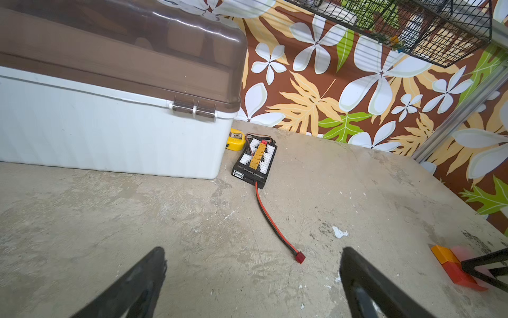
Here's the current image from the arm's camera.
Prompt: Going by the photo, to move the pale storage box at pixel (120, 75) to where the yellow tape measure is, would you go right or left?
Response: right

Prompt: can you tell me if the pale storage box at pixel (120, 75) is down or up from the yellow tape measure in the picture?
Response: up

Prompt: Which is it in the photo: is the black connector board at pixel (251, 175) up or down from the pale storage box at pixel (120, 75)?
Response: down

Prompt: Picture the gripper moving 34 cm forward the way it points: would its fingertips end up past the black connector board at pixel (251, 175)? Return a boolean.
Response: True

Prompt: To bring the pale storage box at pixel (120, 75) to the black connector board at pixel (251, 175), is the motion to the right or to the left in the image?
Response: right

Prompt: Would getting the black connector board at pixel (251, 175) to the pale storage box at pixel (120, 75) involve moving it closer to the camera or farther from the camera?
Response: closer

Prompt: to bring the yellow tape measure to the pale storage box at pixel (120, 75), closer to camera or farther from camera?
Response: closer

